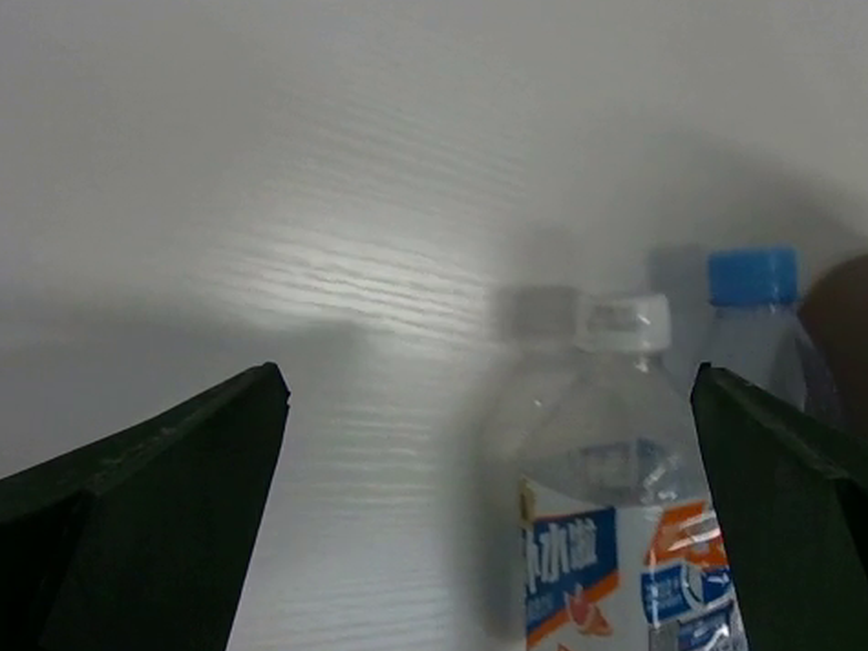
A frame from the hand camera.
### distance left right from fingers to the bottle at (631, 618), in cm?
3.9 right

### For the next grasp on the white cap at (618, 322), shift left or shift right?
right

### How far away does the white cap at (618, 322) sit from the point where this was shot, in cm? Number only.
22.9

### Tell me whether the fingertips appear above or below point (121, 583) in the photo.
above

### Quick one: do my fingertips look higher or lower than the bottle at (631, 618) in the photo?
higher

